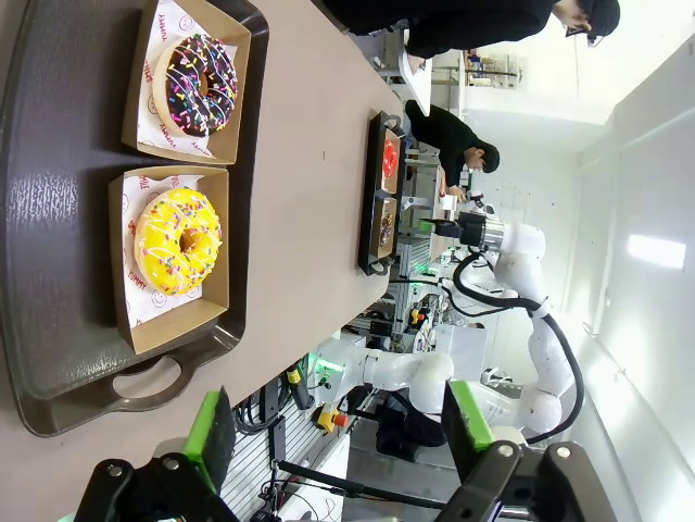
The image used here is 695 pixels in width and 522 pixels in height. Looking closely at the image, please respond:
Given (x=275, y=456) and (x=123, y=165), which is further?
(x=275, y=456)

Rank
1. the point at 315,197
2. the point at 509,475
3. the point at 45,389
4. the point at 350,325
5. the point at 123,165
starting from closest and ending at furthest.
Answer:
the point at 509,475 → the point at 45,389 → the point at 123,165 → the point at 315,197 → the point at 350,325

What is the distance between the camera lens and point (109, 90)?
250mm

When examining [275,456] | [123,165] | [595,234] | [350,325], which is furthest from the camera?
[595,234]

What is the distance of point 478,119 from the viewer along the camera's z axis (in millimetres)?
4345

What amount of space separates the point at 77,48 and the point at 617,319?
4.177 metres

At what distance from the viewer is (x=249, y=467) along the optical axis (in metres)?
0.818

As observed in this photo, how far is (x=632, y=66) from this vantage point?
3.216 meters

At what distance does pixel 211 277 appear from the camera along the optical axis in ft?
1.307

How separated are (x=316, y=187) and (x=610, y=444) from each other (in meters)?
3.647

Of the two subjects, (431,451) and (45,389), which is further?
(431,451)

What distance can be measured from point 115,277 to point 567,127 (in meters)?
4.917

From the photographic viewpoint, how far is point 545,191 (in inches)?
171.86

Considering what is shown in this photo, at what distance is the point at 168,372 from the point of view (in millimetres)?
350

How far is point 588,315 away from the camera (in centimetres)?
397.5

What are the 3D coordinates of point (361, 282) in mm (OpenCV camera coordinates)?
(36, 39, 946)

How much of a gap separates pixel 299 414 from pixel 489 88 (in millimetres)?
4436

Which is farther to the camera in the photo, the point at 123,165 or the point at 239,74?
the point at 239,74

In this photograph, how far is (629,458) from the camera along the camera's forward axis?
7.599ft

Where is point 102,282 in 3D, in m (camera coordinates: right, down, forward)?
(-0.199, 0.013, 0.278)

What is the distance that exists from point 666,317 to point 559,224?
225.7 cm

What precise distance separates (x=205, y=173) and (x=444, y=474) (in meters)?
4.565

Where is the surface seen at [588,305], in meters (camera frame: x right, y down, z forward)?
(2.896, 0.467, 4.082)
